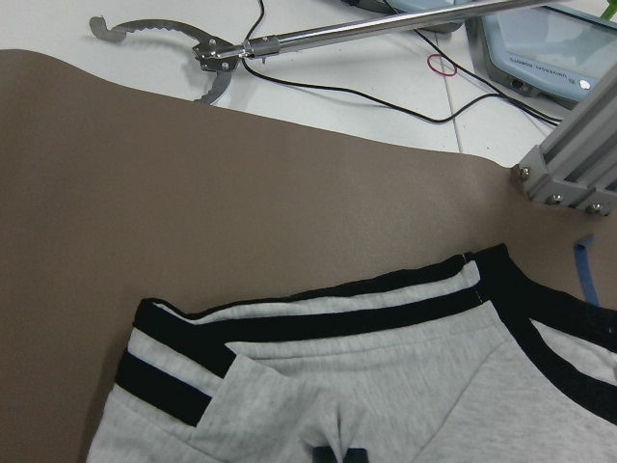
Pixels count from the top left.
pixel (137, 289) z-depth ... 21.1 centimetres
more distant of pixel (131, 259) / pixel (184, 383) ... pixel (131, 259)
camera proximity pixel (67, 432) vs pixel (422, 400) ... pixel (67, 432)
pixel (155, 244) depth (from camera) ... 22.6 centimetres
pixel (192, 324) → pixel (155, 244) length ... 5.1 centimetres
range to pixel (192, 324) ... 19.9 centimetres
